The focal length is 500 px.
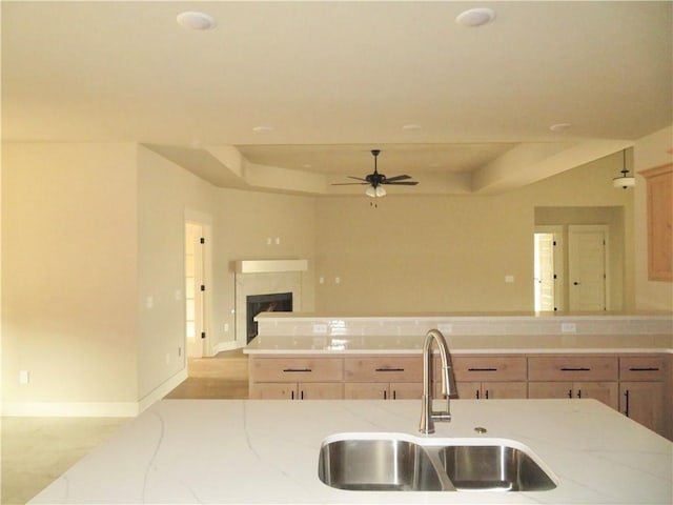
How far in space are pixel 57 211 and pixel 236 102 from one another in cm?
239

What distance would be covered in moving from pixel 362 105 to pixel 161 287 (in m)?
3.01

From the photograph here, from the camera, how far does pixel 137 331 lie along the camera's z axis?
182 inches

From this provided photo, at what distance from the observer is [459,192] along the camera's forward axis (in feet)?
28.6

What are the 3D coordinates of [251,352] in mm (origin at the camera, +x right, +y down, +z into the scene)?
(-566, 671, 3346)

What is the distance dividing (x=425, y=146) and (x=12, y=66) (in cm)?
478

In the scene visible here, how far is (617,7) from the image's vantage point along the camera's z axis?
2115 millimetres

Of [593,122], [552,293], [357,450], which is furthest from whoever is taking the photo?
[552,293]

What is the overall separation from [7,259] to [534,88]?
4.70 m

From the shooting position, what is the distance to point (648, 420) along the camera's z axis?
3.38 meters

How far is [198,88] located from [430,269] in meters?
6.68

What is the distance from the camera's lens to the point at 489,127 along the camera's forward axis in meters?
4.14

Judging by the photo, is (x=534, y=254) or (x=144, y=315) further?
(x=534, y=254)

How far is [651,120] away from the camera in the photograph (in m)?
3.94

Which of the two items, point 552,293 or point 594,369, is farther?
point 552,293

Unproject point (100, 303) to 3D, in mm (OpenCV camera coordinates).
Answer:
(-2190, 473, 4645)

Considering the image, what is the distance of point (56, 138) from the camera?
4.42 m

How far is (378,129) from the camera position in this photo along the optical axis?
13.6ft

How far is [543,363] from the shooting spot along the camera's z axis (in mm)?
3340

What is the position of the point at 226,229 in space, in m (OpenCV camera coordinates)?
(-1.68, -0.35, 7.66)

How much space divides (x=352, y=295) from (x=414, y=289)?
1.13 metres

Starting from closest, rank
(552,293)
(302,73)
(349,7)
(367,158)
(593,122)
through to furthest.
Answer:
(349,7)
(302,73)
(593,122)
(367,158)
(552,293)

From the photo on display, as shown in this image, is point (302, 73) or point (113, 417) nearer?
point (302, 73)
